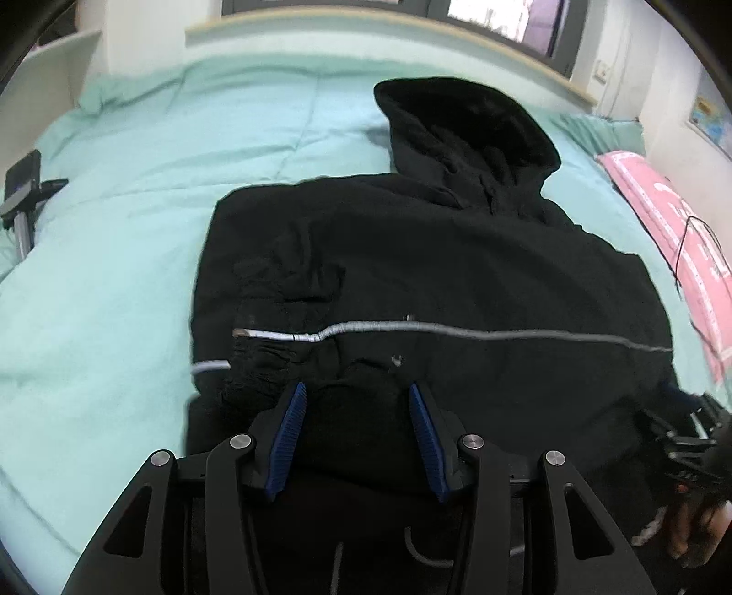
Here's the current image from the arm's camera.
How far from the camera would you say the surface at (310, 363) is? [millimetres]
119
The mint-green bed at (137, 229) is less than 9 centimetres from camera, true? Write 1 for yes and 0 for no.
0
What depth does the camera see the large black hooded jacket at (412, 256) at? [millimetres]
151
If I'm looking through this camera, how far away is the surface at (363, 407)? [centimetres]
10.9
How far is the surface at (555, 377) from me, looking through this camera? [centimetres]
12.5
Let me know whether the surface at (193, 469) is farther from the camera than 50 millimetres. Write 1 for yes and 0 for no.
1
